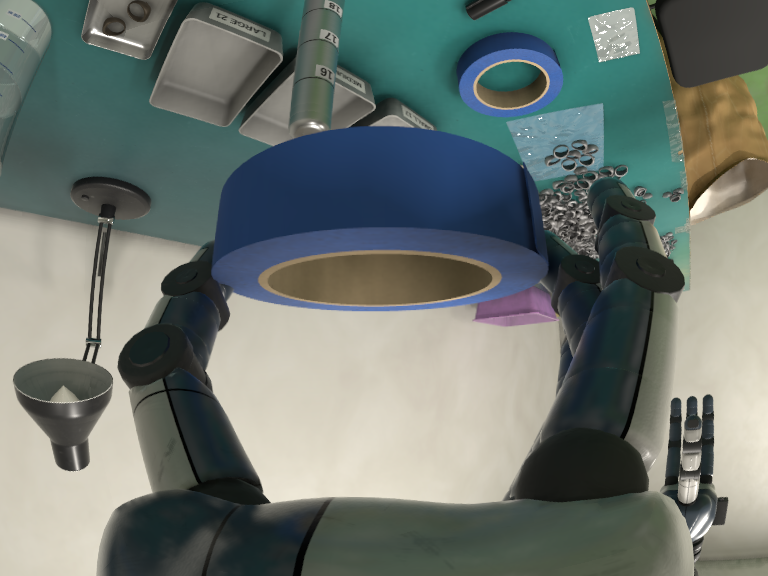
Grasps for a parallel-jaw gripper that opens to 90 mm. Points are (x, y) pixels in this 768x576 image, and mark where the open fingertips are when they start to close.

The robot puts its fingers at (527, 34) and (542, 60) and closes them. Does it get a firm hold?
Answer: No

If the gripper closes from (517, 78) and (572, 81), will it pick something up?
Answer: Yes

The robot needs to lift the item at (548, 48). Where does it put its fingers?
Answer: [[449, 85], [486, 77]]

